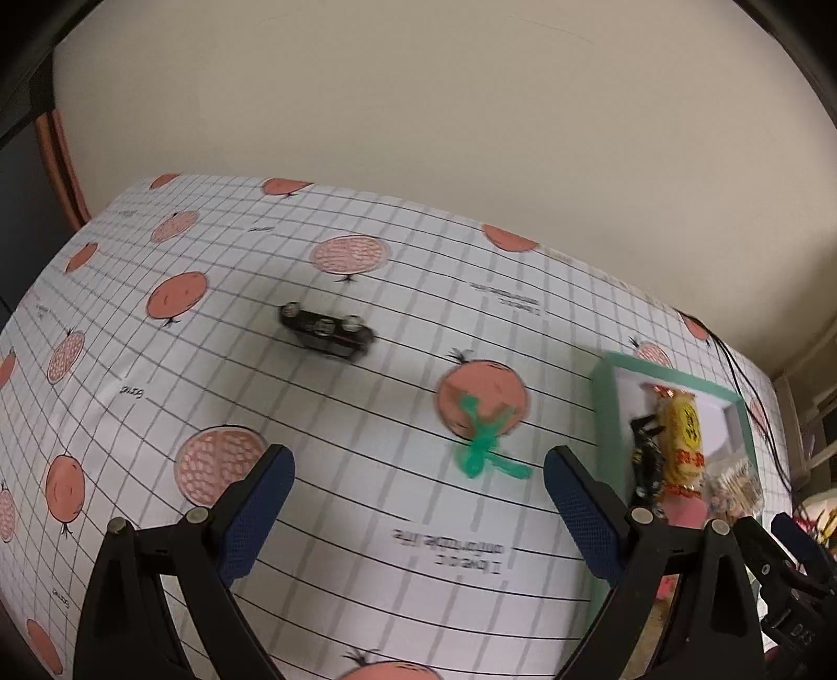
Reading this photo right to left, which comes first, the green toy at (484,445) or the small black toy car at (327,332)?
The green toy

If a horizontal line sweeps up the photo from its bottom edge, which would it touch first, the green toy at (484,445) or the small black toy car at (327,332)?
The green toy

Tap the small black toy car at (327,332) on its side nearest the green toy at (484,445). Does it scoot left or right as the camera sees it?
Left

